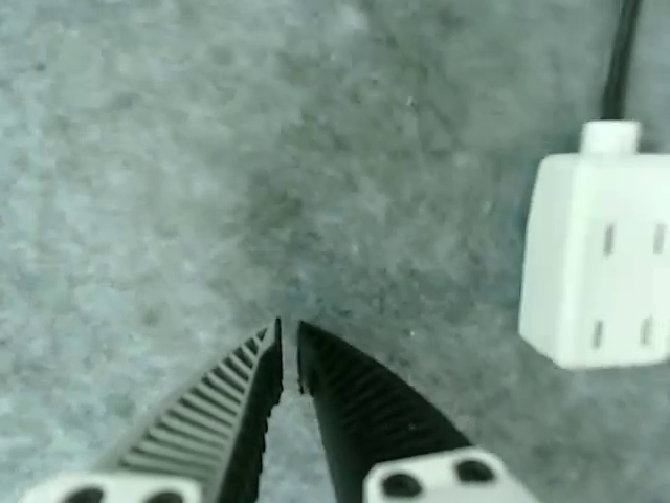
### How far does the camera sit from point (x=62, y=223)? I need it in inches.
4.6 inches

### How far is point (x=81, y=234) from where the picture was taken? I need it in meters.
0.117 meters

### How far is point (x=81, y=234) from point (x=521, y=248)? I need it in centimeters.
11.1 centimeters

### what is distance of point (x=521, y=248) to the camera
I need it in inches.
4.8 inches

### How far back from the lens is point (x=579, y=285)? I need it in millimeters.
105 millimeters

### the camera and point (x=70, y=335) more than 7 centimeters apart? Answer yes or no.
yes

